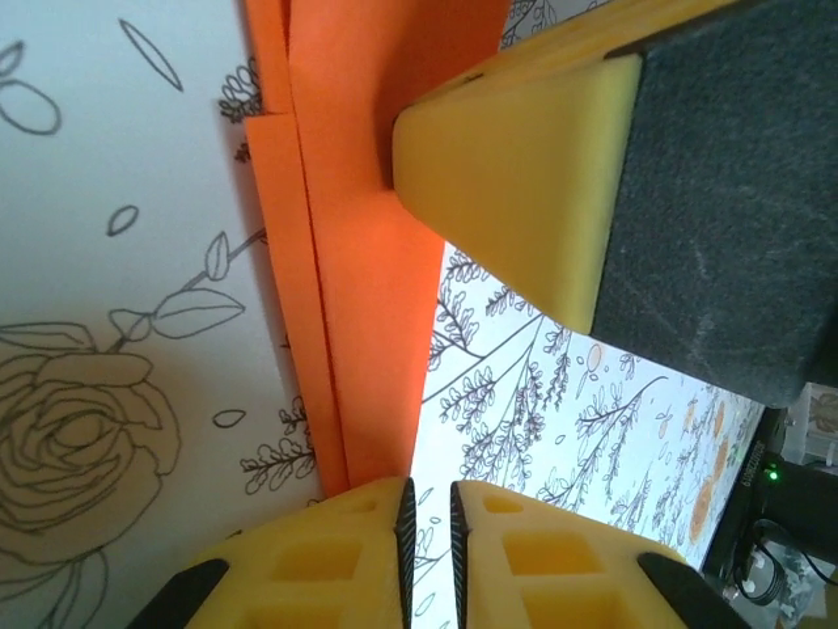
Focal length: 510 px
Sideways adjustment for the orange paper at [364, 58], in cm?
left: 1.1 cm

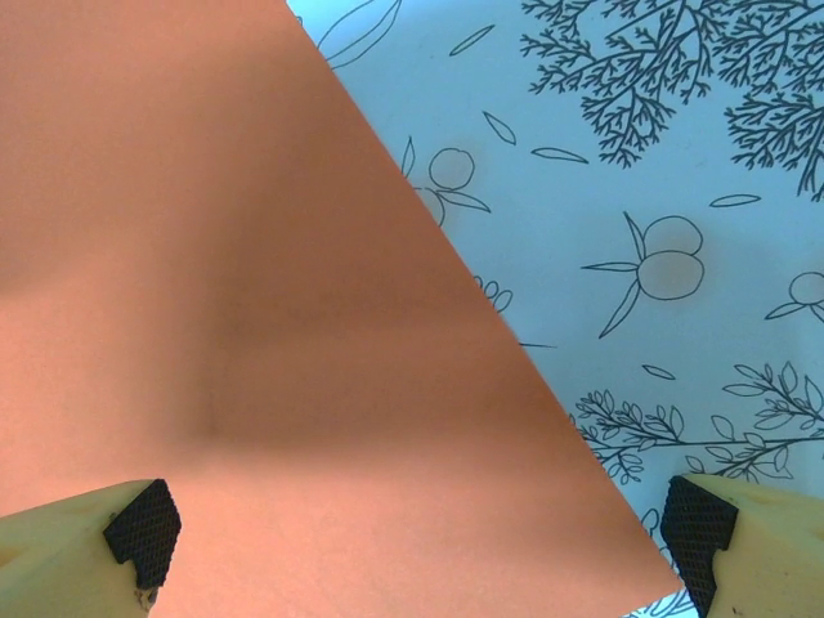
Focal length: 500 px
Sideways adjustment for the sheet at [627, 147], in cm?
right: 3.7 cm

